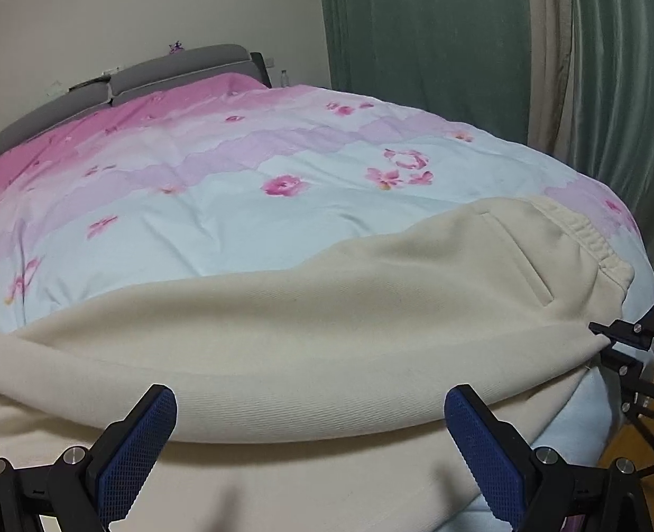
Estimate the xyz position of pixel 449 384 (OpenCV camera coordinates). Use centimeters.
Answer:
(6.5, 6.0, 15.4)

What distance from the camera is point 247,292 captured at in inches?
7.95

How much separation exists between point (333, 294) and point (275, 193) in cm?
24.4

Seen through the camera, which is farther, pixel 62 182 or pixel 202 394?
pixel 62 182

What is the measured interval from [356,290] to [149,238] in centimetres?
23.8

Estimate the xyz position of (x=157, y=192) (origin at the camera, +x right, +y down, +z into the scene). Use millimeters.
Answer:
(-234, -106, 402)

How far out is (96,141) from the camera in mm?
924

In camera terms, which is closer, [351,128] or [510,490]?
[510,490]

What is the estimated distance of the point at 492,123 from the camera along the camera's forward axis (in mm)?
1296

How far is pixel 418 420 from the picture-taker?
14.6 centimetres

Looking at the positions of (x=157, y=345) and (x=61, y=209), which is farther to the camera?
(x=61, y=209)

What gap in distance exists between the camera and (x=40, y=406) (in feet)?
0.42

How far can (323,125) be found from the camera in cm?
62.0

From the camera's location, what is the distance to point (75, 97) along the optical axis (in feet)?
4.11

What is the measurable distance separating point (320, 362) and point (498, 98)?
154.1 centimetres

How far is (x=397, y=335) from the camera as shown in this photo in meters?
0.20

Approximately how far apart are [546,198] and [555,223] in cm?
5.5

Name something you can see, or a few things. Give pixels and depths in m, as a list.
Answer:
- grey headboard (171, 75): 1.489 m
